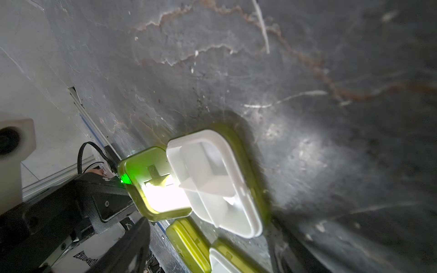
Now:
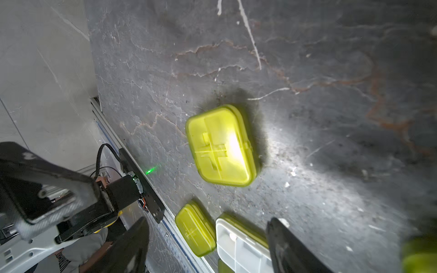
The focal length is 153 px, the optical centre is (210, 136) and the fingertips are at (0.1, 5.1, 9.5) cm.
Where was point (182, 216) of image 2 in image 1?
[171, 234]
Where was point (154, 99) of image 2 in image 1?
[124, 95]
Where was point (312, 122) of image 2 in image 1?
[373, 160]
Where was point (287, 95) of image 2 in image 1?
[321, 106]
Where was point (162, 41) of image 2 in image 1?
[114, 9]
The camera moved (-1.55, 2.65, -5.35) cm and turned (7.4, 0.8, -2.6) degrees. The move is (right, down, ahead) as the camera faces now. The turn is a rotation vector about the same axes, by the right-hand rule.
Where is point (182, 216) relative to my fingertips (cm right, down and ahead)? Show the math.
In image 1: (171, 234)
Lens distortion: small
Without the rotation = (171, 234) rotated by (-7.4, -0.8, 2.6) degrees = (159, 263)
Parallax in y = 263 - 216 = 47 px
Pixels from centre = 263 - 136 = 127 px
Depth = (focal length * move down - pixels from centre * move ahead) / parallax = (153 * 2.65 - 127 * (-5.35)) / 47 = (405.45 - (-679.45)) / 47 = 1084.9 / 47 = 23.1 cm
Right of the camera ≈ -4.2 cm
Down from the camera ≈ 11.2 cm
From the fingertips = (right, down, depth) - fingertips = (-4.2, 11.2, 23.1) - (0.1, 5.1, 9.5) = (-4.3, 6.1, 13.6) cm
If I closed now, would that point be between the fingertips? no
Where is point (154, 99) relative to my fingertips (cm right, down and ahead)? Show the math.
In image 1: (124, 95)
Lens distortion: small
Without the rotation = (124, 95) rotated by (-7.4, -0.8, 2.6) degrees = (125, 112)
Parallax in x = 125 - 154 = -29 px
Pixels from centre = 125 - 210 = -85 px
Depth = (focal length * move right - pixels from centre * move ahead) / parallax = (153 * (-1.55) - (-85) * (-5.35)) / (-29) = (-237.15 - 454.75) / (-29) = -691.9 / (-29) = 23.9 cm
Right of the camera ≈ -8.7 cm
Down from the camera ≈ -5.4 cm
From the fingertips = (right, down, depth) - fingertips = (-8.7, -5.4, 23.9) - (0.1, 5.1, 9.5) = (-8.8, -10.5, 14.4) cm
If I closed now, would that point be between the fingertips? no
